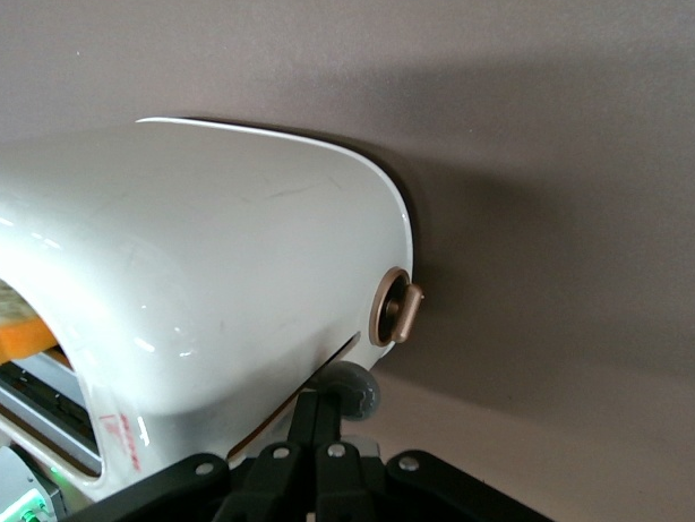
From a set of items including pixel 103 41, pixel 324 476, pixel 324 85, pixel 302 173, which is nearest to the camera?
pixel 324 476

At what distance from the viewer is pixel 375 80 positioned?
0.221 metres

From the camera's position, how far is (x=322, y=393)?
16.0cm

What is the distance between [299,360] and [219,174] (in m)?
0.077

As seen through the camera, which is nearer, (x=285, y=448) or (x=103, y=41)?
(x=285, y=448)

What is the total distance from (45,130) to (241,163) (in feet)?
1.015

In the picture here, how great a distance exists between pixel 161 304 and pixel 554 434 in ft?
0.731

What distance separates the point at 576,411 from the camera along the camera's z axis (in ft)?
0.754

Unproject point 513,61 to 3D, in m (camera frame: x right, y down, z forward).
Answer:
(0.072, -0.086, 0.187)

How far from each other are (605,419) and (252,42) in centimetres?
28.1

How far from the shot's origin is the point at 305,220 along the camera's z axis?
0.551 ft

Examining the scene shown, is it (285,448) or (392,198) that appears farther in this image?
(392,198)

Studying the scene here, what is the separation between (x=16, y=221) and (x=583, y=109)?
21.0cm

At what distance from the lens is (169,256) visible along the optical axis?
0.128m

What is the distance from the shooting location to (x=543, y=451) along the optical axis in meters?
0.249

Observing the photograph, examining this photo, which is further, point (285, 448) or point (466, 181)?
point (466, 181)

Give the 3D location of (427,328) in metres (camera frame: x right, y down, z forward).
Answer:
(0.047, 0.040, 0.259)

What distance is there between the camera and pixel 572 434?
0.236 metres

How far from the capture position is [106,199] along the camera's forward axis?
0.139 m

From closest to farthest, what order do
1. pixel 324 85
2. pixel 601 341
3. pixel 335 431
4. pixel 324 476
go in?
pixel 324 476, pixel 335 431, pixel 601 341, pixel 324 85

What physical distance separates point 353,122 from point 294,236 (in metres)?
0.101

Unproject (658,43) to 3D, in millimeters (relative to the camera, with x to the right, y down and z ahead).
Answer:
(117, -82, 161)

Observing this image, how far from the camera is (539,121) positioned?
190 millimetres
